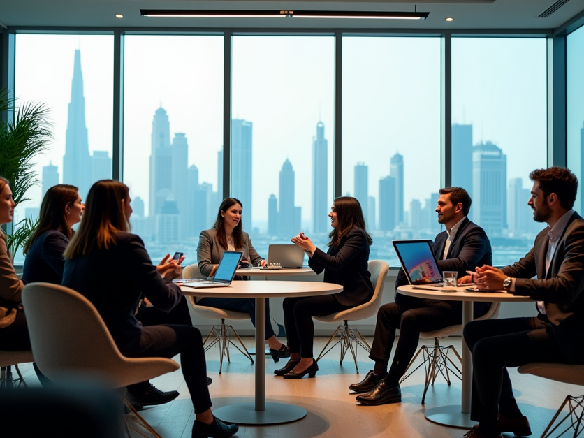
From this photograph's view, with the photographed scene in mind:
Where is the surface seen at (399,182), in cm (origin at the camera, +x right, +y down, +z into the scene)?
(124, -42, 724)

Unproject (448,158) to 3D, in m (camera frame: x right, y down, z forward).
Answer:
(1.80, -0.69, 7.20)

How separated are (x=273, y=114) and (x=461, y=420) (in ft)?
14.6

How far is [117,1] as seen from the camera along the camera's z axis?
20.5 ft

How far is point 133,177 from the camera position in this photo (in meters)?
7.19

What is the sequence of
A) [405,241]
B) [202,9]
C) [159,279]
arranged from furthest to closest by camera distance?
[202,9] → [405,241] → [159,279]

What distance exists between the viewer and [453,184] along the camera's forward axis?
23.7 ft

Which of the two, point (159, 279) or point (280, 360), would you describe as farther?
point (280, 360)

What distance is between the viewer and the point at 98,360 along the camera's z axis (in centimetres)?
251

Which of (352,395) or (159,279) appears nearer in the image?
(159,279)

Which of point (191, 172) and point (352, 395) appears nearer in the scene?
point (352, 395)

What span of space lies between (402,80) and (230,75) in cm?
197

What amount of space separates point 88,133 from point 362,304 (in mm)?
4027

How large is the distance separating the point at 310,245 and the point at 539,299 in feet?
7.07

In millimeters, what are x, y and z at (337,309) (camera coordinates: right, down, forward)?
(343, 692, 4788)

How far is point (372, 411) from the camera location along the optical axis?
3.89 metres

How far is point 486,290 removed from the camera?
3.26m

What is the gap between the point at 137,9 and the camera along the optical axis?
21.2ft

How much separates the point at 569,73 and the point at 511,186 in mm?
1411

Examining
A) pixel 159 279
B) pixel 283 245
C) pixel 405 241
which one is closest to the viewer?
pixel 159 279

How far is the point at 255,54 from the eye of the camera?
7.21 meters

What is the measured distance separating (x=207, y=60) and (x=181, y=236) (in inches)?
80.3

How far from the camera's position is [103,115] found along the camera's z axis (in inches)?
280
